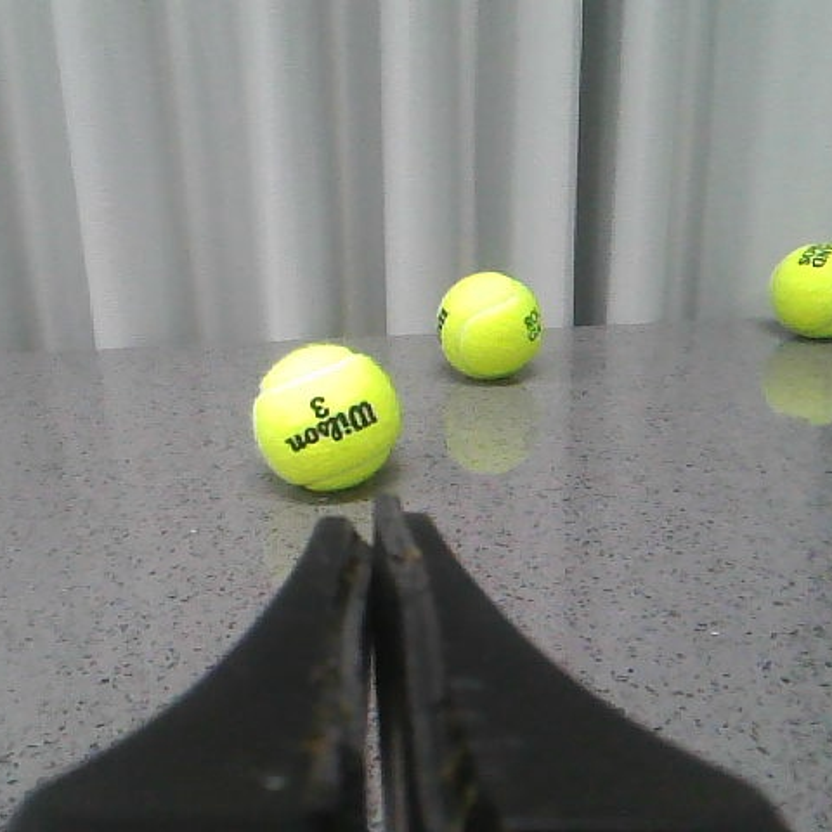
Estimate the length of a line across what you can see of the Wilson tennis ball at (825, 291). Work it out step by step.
Actual span ~ 6.4 cm
Edge pixels: (825, 243), (825, 337)
Span in the image = 337 - 243 = 94 px
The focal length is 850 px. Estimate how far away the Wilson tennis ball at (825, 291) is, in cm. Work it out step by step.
Depth = focal length * actual span / span in the image = 850 * 6.4 / 94 = 57.9 cm
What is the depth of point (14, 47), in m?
0.61
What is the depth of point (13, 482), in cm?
42.6
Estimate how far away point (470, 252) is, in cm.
68.0
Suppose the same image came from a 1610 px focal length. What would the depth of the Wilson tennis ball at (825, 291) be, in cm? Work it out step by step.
Depth = focal length * actual span / span in the image = 1610 * 6.4 / 94 = 109.6 cm
